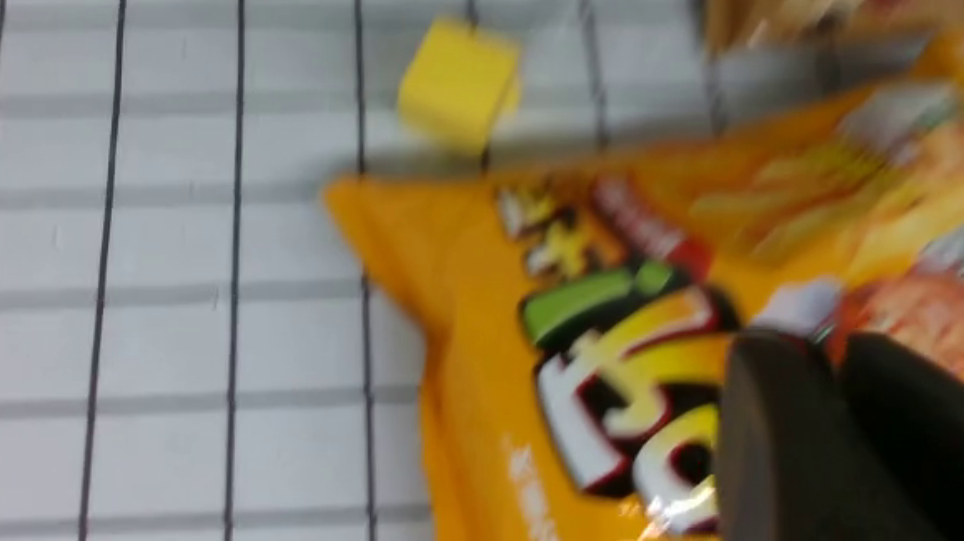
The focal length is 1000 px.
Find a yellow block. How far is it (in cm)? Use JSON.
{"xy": [462, 82], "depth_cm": 37.6}
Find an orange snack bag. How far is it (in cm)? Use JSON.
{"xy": [581, 295], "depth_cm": 31.2}
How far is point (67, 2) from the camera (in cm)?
42.4
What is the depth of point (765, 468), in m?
0.091
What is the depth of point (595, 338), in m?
0.304
